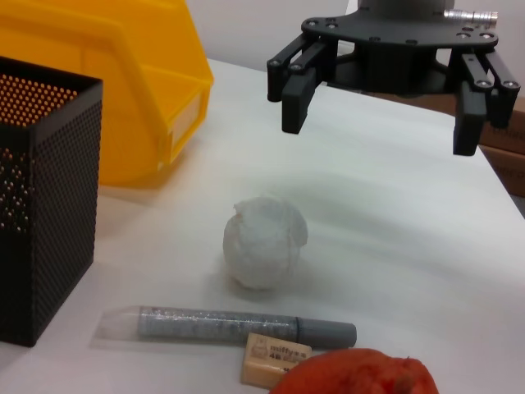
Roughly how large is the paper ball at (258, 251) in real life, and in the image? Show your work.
True span ~ 5.5 cm
Endpoints: (243, 286), (281, 199)
Span in the image = sqrt((281 - 243)**2 + (286 - 199)**2) = 95 px
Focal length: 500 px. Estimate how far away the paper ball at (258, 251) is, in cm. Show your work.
Distance = focal length * true span / span in the image = 500 * 5.5 / 95 = 28.9 cm
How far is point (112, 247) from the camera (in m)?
0.31
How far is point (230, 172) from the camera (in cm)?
43.4
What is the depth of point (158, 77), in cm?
44.2
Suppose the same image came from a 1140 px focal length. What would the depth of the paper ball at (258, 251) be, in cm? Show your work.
Distance = focal length * true span / span in the image = 1140 * 5.5 / 95 = 66.0 cm
